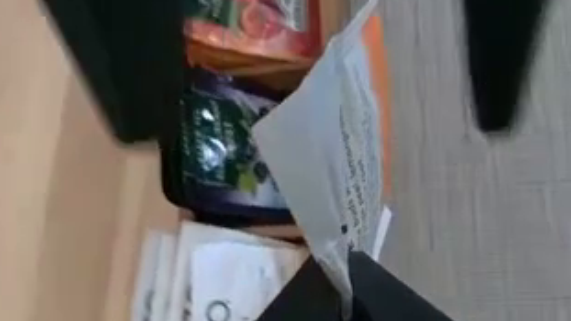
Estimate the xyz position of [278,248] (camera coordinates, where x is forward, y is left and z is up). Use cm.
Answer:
(25.9, 0.3, -3.9)

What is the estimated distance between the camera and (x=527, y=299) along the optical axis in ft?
0.90

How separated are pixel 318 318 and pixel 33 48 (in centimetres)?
34.8

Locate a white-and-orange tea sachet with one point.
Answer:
(336,143)

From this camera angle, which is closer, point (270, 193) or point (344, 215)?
point (344, 215)

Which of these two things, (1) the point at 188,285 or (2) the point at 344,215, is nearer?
(2) the point at 344,215

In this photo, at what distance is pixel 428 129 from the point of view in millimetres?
304

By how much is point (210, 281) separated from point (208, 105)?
0.08 meters

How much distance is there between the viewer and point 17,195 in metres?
0.35

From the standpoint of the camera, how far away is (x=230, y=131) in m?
0.27

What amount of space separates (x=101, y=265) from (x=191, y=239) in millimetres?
99

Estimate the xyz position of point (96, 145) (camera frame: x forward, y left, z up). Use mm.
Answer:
(344, 109, 8)

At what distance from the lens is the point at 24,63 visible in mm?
370

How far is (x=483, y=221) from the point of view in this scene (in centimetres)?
28.6

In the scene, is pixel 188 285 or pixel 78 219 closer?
pixel 188 285

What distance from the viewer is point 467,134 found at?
0.30m

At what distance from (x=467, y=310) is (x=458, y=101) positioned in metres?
0.10

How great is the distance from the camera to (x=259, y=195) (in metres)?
0.27
